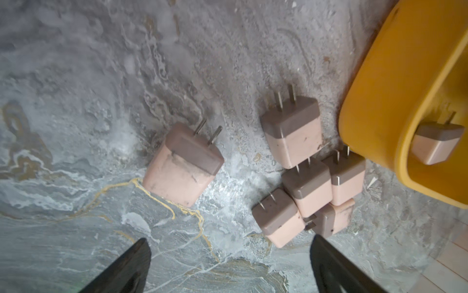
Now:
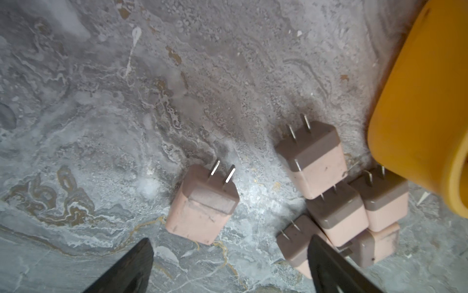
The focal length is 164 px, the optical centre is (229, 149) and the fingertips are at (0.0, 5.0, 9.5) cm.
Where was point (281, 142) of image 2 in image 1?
[266, 112]
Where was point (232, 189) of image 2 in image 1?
[217, 151]
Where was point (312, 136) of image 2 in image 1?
[296, 107]
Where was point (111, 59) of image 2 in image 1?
out of view
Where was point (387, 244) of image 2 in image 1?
[344, 217]
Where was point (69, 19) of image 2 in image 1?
out of view
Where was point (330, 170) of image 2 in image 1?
[308, 141]
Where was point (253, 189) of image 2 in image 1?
[235, 158]
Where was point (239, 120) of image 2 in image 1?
[229, 82]
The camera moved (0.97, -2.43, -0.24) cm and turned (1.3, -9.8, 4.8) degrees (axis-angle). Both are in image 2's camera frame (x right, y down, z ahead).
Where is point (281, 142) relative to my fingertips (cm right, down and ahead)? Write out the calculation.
Same point in image 1: (266, 112)
Lens distortion: small
With the camera's turn undone = (266, 112) rotated by (-1.3, 9.8, -4.8) degrees = (293, 110)
Shift in y = 110 - 142 = -32 px
Pixels from centre = 110 - 149 = -39 px
Depth = (focal length × move down - pixels from centre × move ahead) / shift = (164 × (-2.43) - (-39) × (-0.24)) / (-32) = (-398.52 - 9.36) / (-32) = -407.88 / (-32) = 12.7 cm
Right of the camera = (x - centre x) × depth / focal length = (281 - 229) × 12.7 / 164 = 4.0 cm
Down from the camera = (y - centre y) × depth / focal length = (142 - 149) × 12.7 / 164 = -0.5 cm
From the fingertips = (right, down, depth) - fingertips = (4.0, -0.5, 12.7) - (0.0, 5.0, 9.5) = (4.0, -5.5, 3.2) cm
If I closed now, would that point be between the fingertips? no
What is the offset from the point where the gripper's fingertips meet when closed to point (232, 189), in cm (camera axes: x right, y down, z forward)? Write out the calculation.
Same point in image 1: (217, 151)
Lens distortion: small
With the camera's turn undone = (217, 151) rotated by (-1.3, 9.8, -4.8) degrees = (245, 155)
Shift in y = 155 - 189 = -34 px
Pixels from centre = 155 - 149 = 6 px
Depth = (focal length × move down - pixels from centre × move ahead) / shift = (164 × (-2.43) - 6 × (-0.24)) / (-34) = (-398.52 - (-1.44)) / (-34) = -397.08 / (-34) = 11.7 cm
Right of the camera ≈ 0.2 cm
Down from the camera ≈ 2.6 cm
From the fingertips = (right, down, depth) - fingertips = (0.2, 2.6, 11.7) - (0.0, 5.0, 9.5) = (0.2, -2.4, 2.2) cm
If I closed now, would that point be between the fingertips? no
